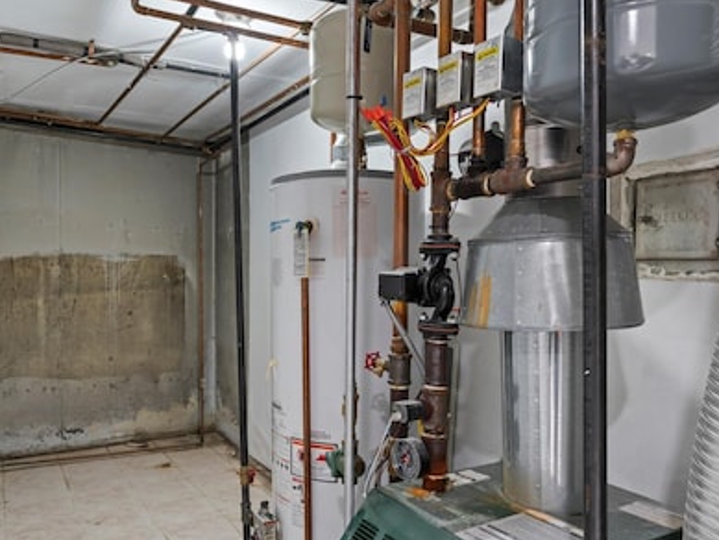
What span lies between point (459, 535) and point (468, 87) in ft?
3.00

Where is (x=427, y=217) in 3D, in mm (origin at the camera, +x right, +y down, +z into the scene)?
(250, -194, 2293)

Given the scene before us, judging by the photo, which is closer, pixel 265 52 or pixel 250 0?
pixel 250 0

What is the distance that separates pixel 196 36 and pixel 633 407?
2392 mm

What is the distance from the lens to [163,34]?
283 centimetres

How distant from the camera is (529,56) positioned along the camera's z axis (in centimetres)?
110

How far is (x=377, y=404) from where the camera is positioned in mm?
2035

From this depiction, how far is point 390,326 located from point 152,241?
3.34m

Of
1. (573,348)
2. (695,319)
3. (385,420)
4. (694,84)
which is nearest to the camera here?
(694,84)

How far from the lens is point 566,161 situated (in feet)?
3.93

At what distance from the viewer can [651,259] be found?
63.1 inches

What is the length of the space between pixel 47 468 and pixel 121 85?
2661 millimetres

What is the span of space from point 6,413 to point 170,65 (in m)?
2.87

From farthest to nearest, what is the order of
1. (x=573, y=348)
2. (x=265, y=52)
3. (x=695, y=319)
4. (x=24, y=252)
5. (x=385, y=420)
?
(x=24, y=252) → (x=265, y=52) → (x=385, y=420) → (x=695, y=319) → (x=573, y=348)

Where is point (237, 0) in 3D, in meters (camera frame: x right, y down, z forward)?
(-0.50, -1.08, 2.46)

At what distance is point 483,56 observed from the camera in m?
1.26

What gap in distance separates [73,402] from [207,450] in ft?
3.61

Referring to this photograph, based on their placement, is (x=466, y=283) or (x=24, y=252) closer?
(x=466, y=283)

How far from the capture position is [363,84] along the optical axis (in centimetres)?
194

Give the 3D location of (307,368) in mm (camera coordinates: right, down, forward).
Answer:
(-178, 336, 2045)

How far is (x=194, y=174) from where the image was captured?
5.03m

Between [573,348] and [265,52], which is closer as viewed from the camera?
[573,348]

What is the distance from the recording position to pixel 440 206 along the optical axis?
147 cm
